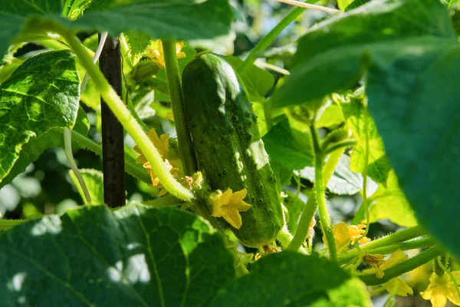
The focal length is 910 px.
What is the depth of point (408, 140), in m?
0.37
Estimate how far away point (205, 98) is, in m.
0.55
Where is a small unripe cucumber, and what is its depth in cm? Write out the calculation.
Position in the image: (231, 145)
Opposite edges: (196, 56), (268, 243)
Size in pixels = sqrt((268 - 196)**2 + (243 - 56)**2) = 200 px
Actual size ~ 12.3 cm
Distance = focal length * actual size / size in pixels = 910 * 12.3 / 200 = 56.0 cm
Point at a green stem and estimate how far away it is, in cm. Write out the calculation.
Position in the image: (126, 118)
Opposite edges: (54, 24), (185, 199)
Size in pixels = sqrt((185 - 54)**2 + (199 - 24)**2) = 219 px
Actual size ~ 11.6 cm
Distance = focal length * actual size / size in pixels = 910 * 11.6 / 219 = 48.2 cm
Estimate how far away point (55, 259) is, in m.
0.46
